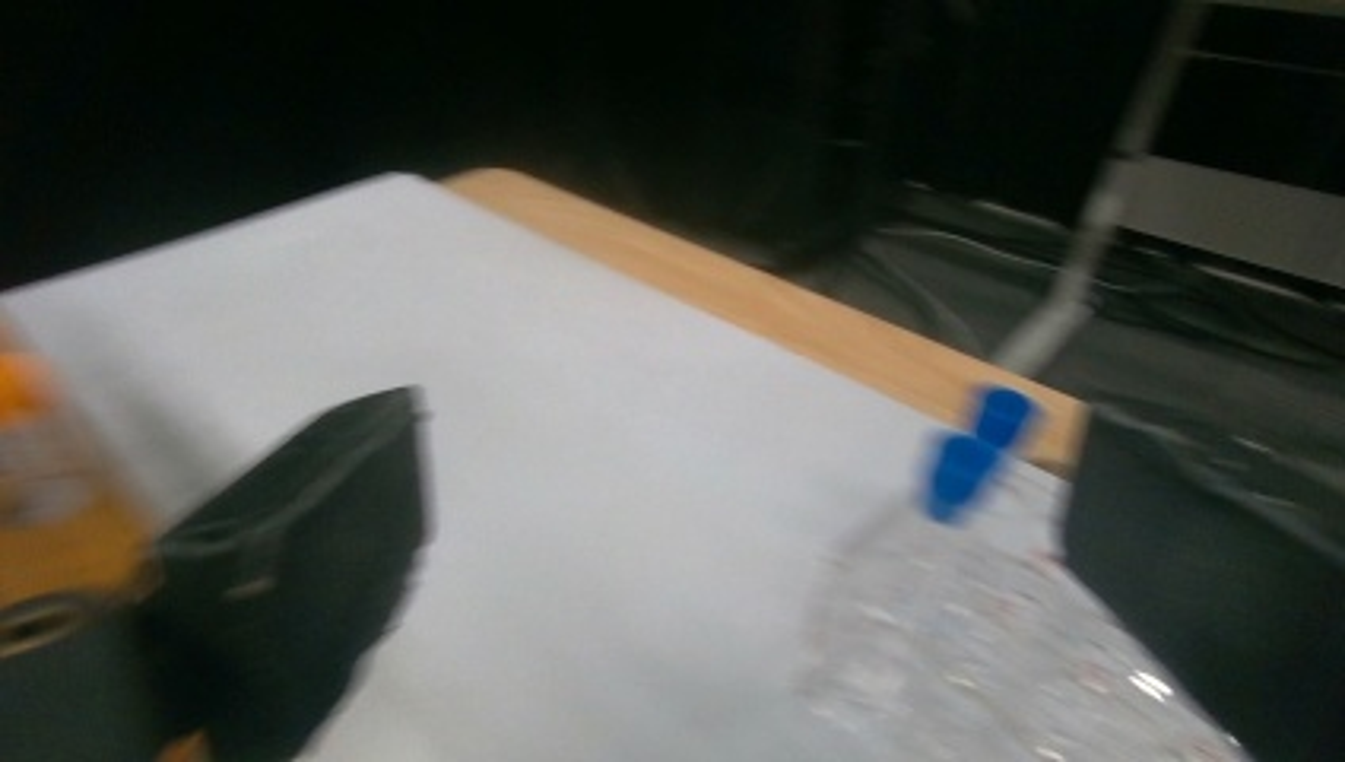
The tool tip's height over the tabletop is 15.5 centimeters.
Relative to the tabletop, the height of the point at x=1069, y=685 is 1.6 centimeters.
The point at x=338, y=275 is 0.0 centimeters above the tabletop.
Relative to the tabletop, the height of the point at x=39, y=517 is 8.7 centimeters.
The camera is 22.9 centimeters above the tabletop.
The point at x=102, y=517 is 8.5 centimeters above the tabletop.
